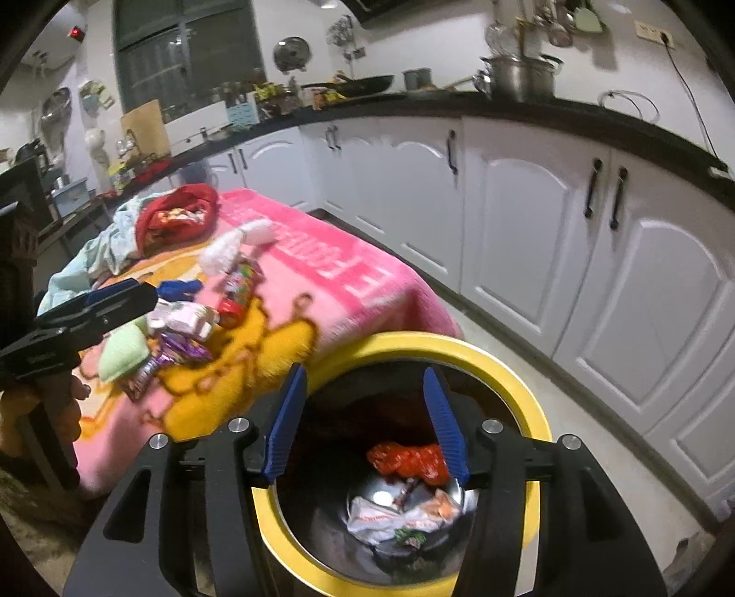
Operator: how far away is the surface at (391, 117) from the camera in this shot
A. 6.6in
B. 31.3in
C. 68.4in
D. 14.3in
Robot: B. 31.3in
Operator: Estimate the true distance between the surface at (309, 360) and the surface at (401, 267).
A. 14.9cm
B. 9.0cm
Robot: A. 14.9cm
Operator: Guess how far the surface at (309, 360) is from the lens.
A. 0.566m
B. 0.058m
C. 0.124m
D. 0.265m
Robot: D. 0.265m
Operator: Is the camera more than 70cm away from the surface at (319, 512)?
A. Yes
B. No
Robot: B. No
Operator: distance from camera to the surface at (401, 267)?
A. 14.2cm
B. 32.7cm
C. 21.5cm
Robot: B. 32.7cm
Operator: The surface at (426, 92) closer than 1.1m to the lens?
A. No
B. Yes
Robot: B. Yes
